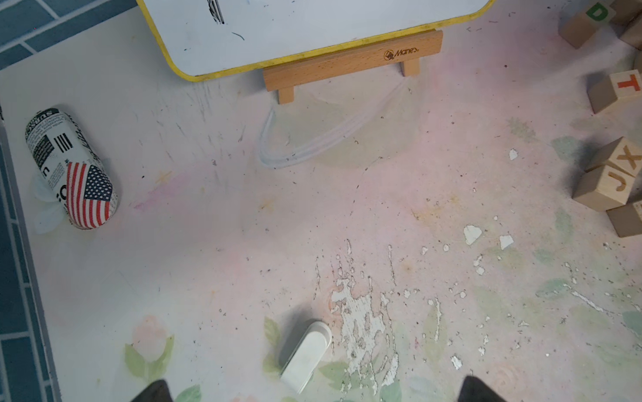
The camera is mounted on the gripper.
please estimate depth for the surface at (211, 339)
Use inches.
12.2
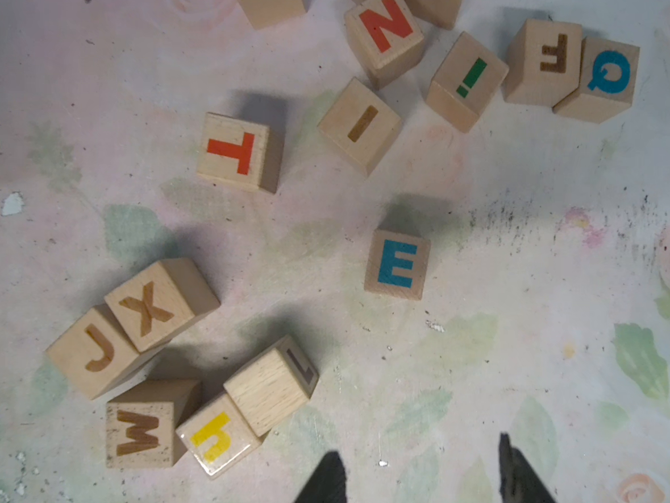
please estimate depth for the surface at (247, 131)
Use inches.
7.6
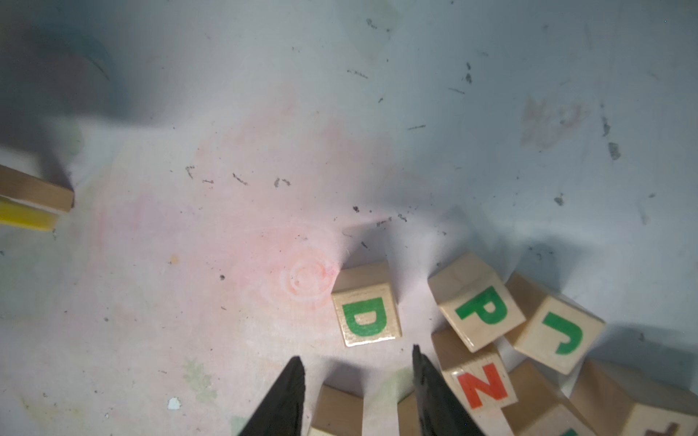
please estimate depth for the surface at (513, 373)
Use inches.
5.8
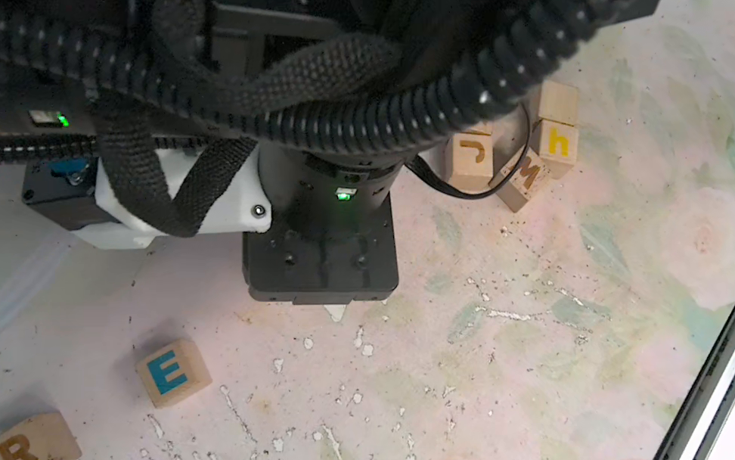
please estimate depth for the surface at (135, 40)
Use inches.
4.3
